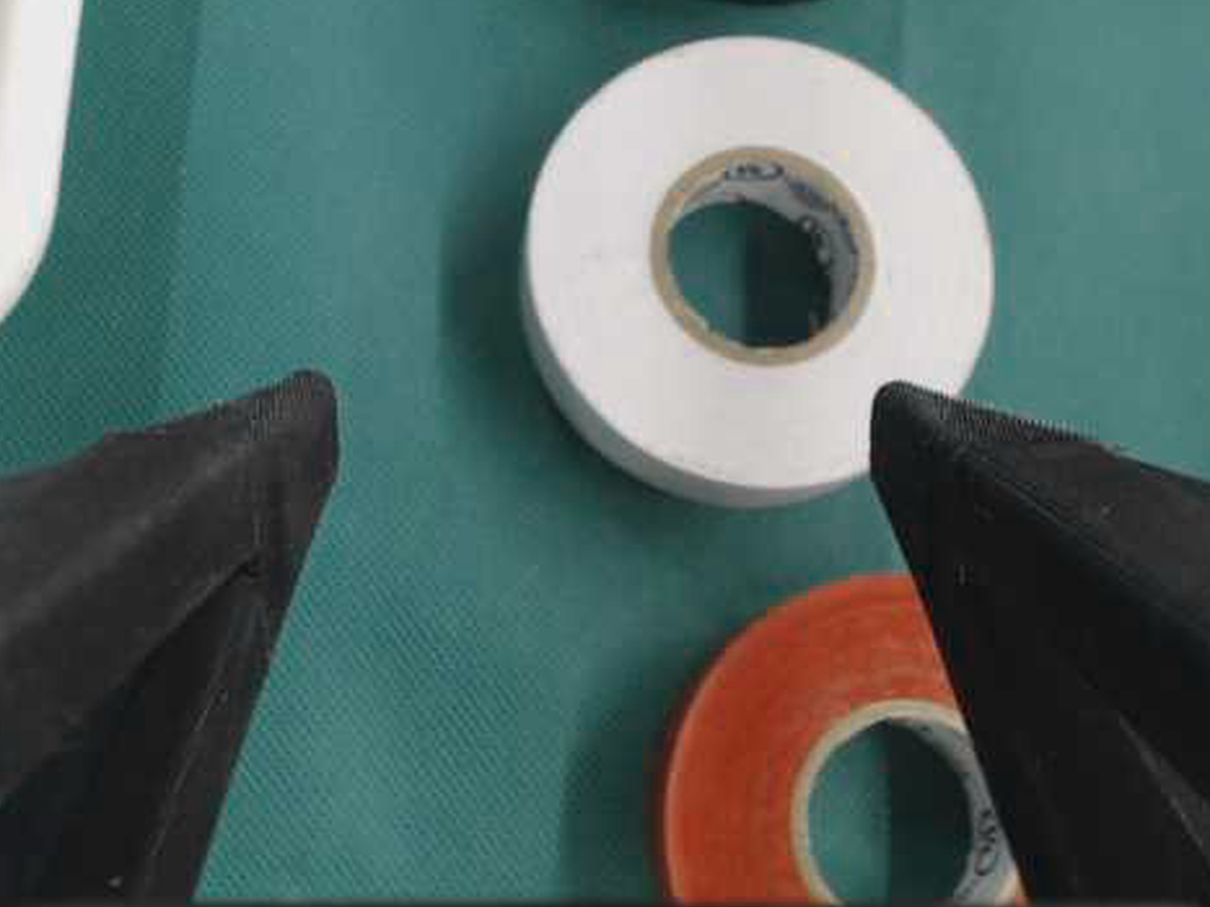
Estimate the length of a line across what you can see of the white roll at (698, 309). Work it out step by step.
Real size: about 7.8 cm
Edge pixels: (570, 421), (925, 115)
Size in the image = sqrt((925 - 570)^2 + (421 - 115)^2) = 469 px
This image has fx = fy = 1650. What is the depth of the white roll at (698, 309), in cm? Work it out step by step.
Distance from the camera = focal length * real size / size in the image = 1650 * 7.8 / 469 = 27.4 cm
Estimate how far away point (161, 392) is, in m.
0.263
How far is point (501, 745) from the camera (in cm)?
25.6
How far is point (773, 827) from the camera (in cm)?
24.1
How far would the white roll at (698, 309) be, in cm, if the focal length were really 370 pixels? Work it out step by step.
Distance from the camera = focal length * real size / size in the image = 370 * 7.8 / 469 = 6.2 cm
